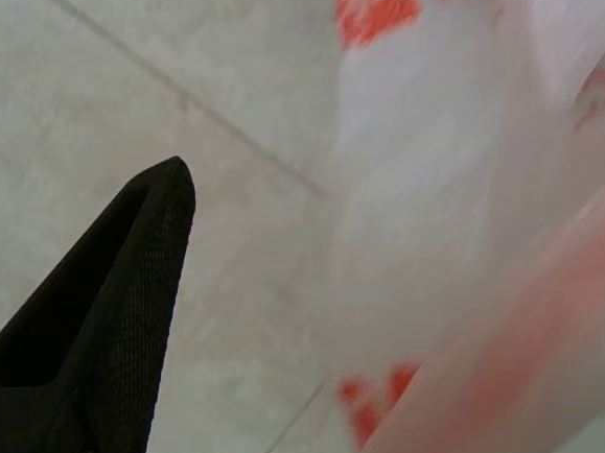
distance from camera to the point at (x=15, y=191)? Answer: Maybe 51.9 centimeters.
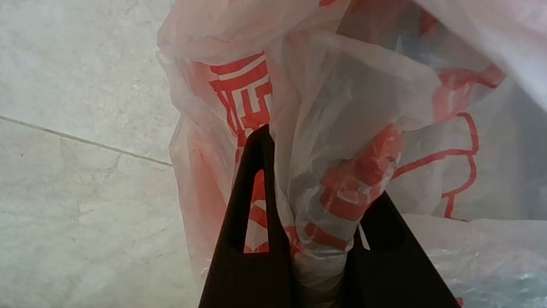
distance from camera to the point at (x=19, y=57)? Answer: Maybe 29.6 centimeters.
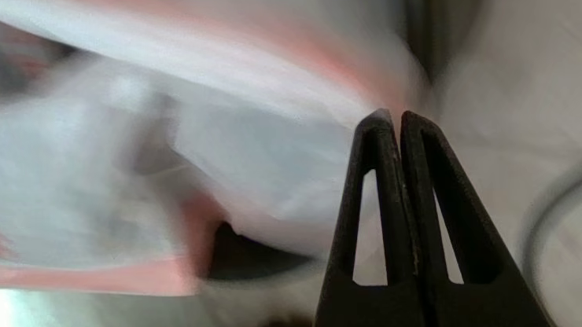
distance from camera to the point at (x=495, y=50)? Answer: Maybe 36.9 centimeters.
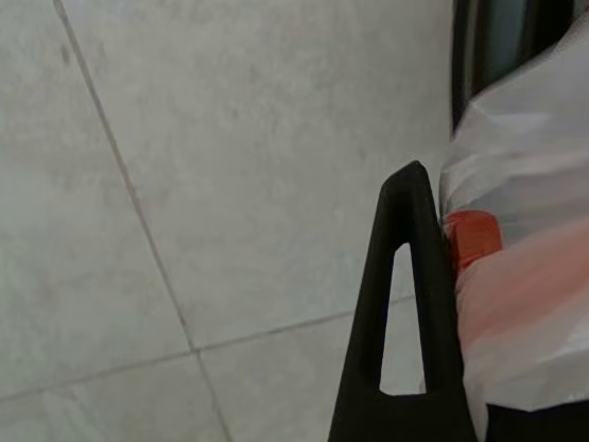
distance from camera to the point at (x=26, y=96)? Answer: Maybe 40.9 centimeters.
